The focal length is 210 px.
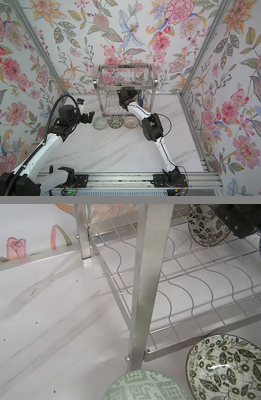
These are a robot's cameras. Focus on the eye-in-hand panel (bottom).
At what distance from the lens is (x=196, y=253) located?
44.3 cm

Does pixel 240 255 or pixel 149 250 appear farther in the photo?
pixel 240 255

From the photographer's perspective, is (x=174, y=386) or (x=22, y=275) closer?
(x=174, y=386)

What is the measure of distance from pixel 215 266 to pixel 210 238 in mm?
74

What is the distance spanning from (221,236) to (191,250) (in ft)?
0.239

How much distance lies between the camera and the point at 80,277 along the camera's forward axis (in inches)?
17.63

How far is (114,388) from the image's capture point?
0.913 feet

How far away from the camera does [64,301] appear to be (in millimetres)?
411

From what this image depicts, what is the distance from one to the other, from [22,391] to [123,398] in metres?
0.158

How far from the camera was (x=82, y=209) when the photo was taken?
39.4cm

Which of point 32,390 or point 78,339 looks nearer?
point 32,390

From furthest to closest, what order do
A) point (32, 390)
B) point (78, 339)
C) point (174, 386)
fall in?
1. point (78, 339)
2. point (32, 390)
3. point (174, 386)

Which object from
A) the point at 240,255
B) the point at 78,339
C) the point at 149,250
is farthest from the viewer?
the point at 240,255

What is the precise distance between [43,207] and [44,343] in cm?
27.4

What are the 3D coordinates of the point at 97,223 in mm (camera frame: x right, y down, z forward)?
(-75, -159, 464)

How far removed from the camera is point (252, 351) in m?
0.320

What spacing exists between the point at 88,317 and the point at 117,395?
0.501ft

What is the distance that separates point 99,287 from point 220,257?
0.238m

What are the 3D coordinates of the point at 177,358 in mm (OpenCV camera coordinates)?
(72, 85, 361)

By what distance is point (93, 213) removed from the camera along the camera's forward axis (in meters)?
0.501

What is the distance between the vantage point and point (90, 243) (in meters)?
0.449

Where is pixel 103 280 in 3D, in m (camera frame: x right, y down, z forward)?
(-0.059, -0.042, 0.447)

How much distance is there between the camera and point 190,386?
0.940ft
